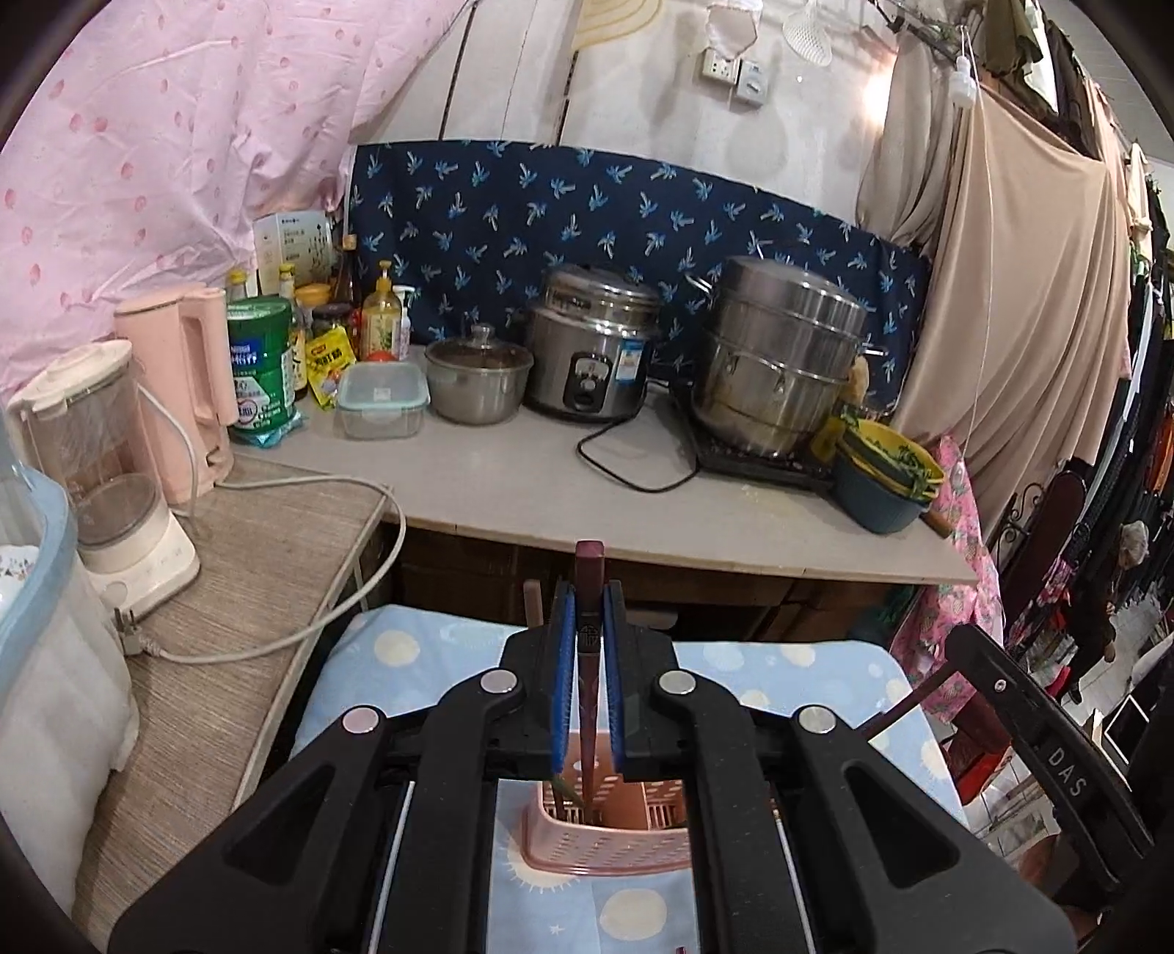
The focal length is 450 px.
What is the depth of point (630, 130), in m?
0.840
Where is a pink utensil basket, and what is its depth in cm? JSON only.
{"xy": [637, 839], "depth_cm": 18.7}
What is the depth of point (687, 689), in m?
0.074
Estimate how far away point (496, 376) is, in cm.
70.5
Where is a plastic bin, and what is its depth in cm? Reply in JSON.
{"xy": [381, 395], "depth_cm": 62.4}
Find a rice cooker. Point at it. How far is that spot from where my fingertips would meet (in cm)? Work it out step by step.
Where the fingertips would meet: pixel (588, 593), depth: about 13.1 cm
Rice cooker: pixel (593, 323), depth: about 72.0 cm
Forward = object depth - fingertip depth = 72.0 - 13.1 = 58.9 cm
Right of the fingertips: about 0.7 cm
Down from the fingertips: about -28.7 cm
Straight-line distance = sqrt(forward^2 + right^2 + down^2) = sqrt(58.9^2 + 0.7^2 + (-28.7)^2) = 65.5 cm
